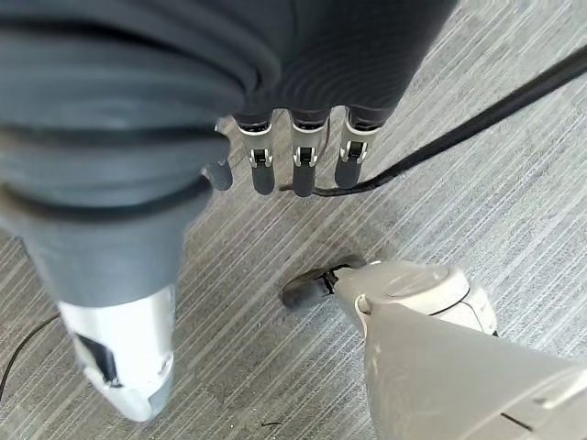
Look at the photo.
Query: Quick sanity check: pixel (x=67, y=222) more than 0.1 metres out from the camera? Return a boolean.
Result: false
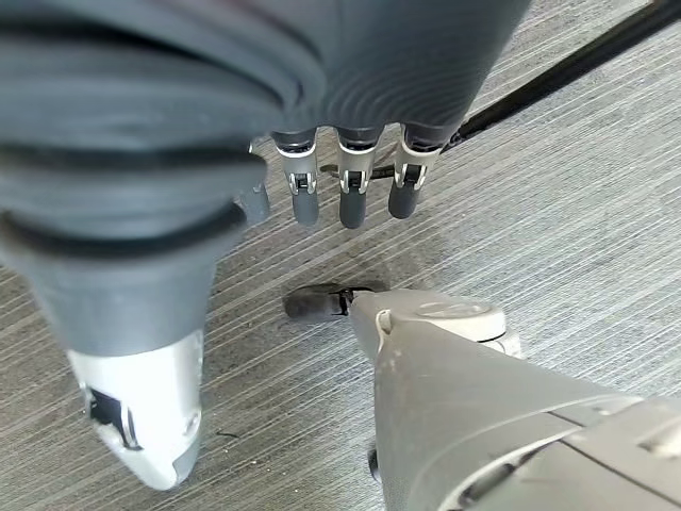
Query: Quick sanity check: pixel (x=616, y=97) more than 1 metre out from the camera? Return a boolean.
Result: false
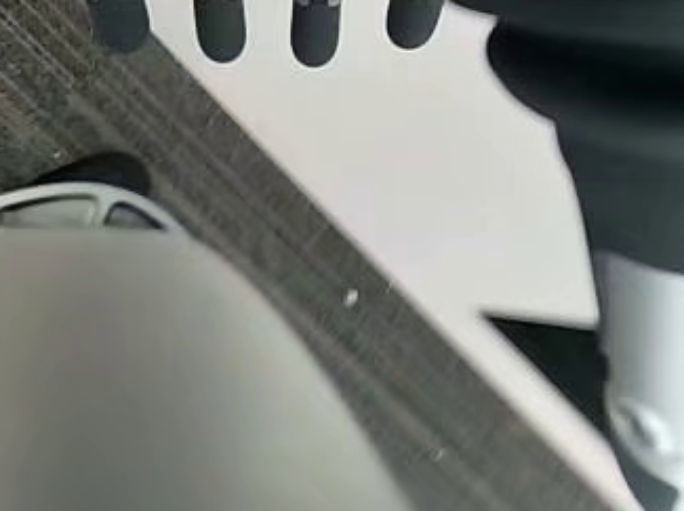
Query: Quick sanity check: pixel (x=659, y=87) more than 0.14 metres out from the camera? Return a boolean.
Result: false
